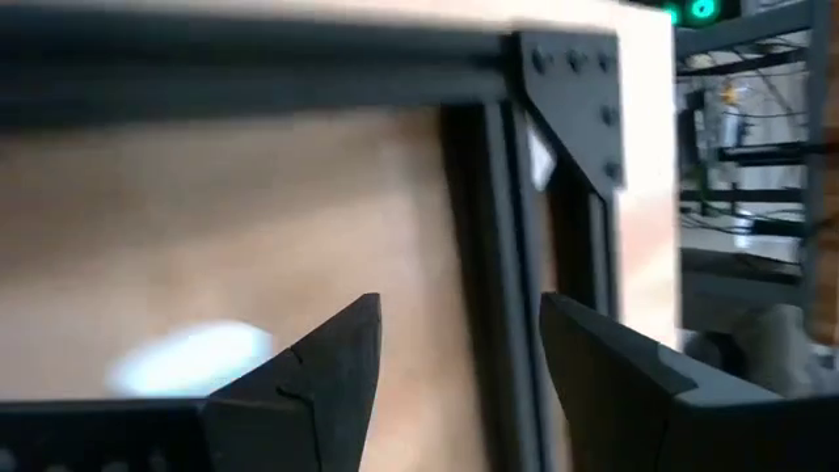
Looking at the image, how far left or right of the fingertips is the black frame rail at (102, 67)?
left 0.06 meters
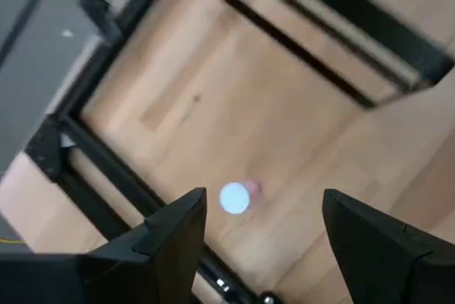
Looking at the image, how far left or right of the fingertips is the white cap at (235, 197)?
left 0.02 meters
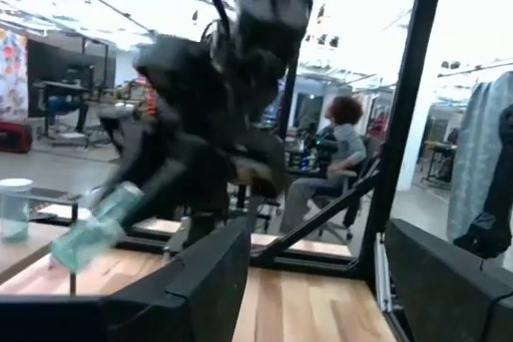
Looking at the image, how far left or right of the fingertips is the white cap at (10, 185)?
left 0.30 meters
